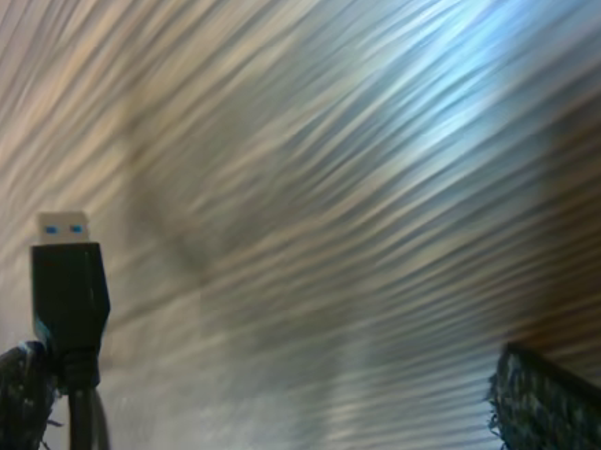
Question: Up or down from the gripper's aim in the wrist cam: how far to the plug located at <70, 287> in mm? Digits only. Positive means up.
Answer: +12

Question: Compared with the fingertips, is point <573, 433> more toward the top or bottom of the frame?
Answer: bottom

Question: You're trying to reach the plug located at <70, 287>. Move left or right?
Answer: left

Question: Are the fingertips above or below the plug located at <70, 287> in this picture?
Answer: below

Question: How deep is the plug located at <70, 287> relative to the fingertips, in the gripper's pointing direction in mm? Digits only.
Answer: 11

